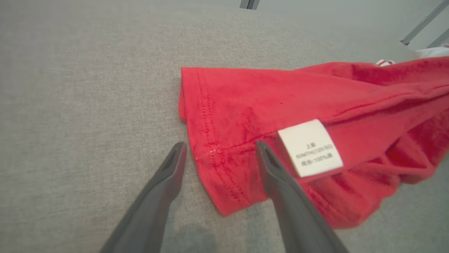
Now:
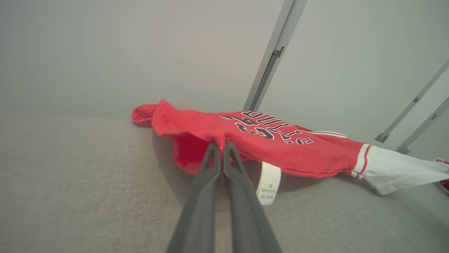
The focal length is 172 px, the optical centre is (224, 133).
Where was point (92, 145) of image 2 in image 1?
[78, 8]
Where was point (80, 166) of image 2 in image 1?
[70, 21]
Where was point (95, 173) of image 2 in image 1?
[84, 25]
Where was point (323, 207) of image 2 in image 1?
[304, 62]
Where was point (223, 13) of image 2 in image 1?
out of view
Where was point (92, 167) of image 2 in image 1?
[81, 21]
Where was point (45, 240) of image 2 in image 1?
[50, 61]
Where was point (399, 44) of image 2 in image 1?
out of view
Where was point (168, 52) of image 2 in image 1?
out of view
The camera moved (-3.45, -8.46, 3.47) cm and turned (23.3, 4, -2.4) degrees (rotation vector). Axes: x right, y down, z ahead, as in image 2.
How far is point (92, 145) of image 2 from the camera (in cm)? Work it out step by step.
In image 1: (78, 8)
Lens distortion: too large to triangulate
Estimated depth ≈ 19.2 cm
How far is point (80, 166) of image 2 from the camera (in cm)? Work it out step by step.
In image 1: (70, 21)
Lens distortion: too large to triangulate
Estimated depth ≈ 16.5 cm
